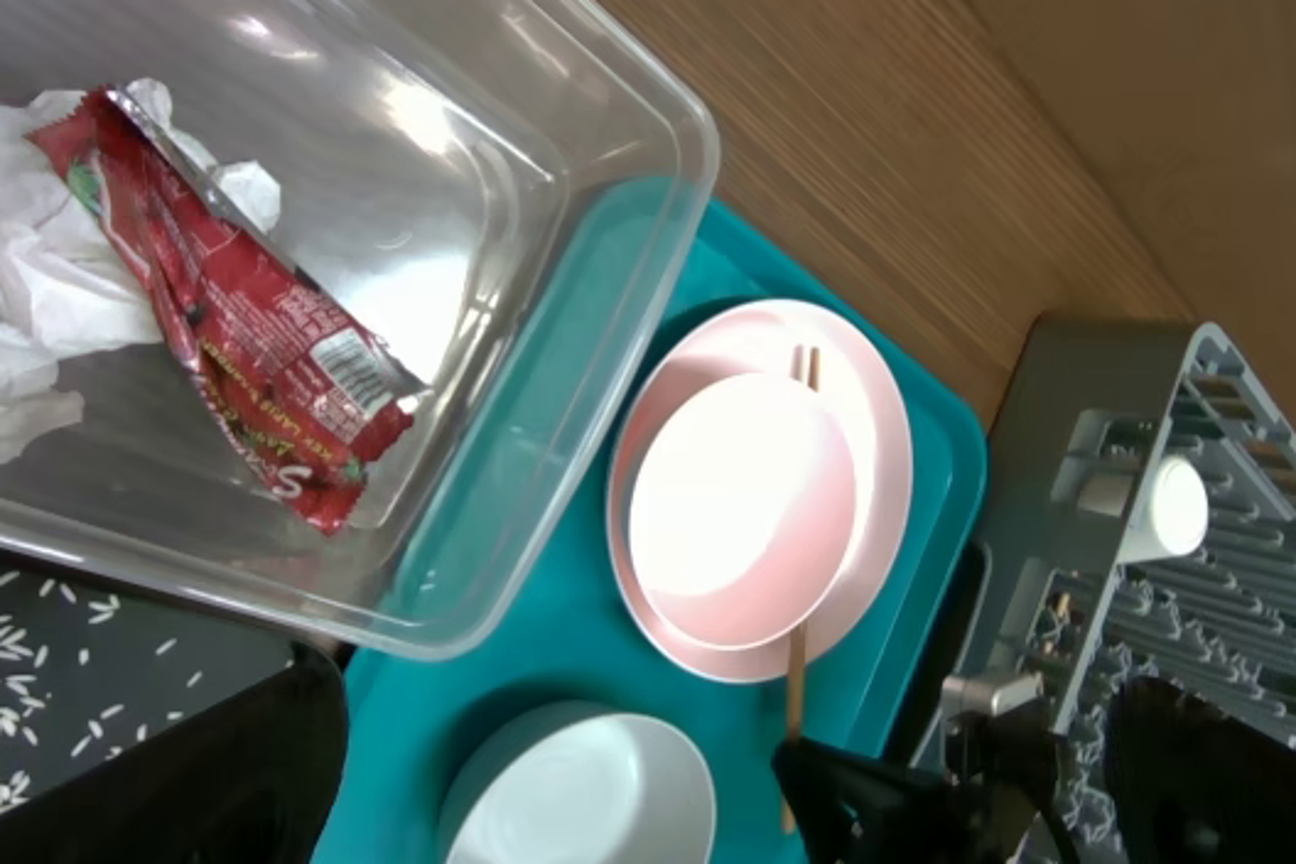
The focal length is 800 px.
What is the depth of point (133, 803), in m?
0.063
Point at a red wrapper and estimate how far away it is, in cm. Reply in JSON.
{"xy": [293, 369], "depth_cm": 26.1}
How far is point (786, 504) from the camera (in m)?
0.415
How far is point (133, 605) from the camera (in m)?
0.259
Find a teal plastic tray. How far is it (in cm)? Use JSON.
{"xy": [565, 651], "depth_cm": 35.4}
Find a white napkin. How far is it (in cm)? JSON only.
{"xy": [42, 295], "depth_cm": 21.4}
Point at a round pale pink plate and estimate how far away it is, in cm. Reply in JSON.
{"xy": [752, 337], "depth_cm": 38.2}
